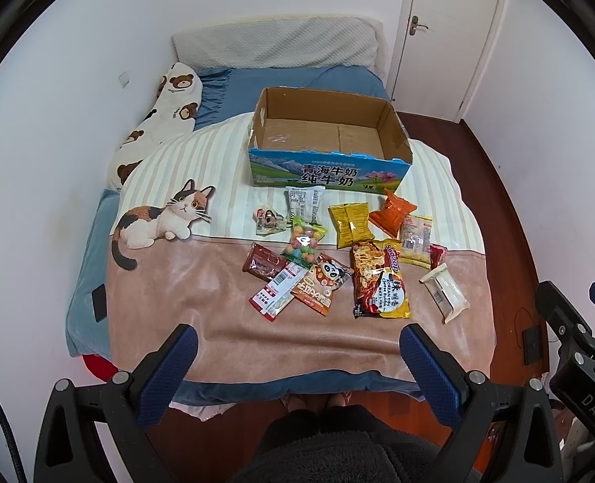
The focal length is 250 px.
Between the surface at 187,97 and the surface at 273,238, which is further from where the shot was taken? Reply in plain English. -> The more distant is the surface at 187,97.
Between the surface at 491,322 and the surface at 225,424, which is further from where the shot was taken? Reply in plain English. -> The more distant is the surface at 225,424.
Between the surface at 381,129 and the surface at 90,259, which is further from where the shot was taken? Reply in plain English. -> The more distant is the surface at 90,259.
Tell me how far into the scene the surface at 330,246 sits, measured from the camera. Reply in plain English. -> Looks like 18 inches.
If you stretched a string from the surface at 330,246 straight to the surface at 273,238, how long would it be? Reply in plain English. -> Around 4 inches.
